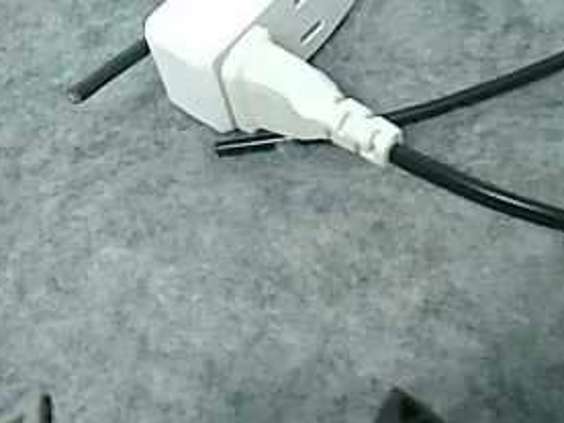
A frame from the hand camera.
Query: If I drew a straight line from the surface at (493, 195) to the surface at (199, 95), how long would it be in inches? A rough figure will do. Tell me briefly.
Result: 2in
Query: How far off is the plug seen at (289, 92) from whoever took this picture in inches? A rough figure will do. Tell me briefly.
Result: 7in or so.
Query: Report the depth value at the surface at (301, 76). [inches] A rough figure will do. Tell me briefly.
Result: About 7in from the camera.
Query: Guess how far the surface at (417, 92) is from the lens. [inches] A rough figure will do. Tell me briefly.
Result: 8in, roughly.
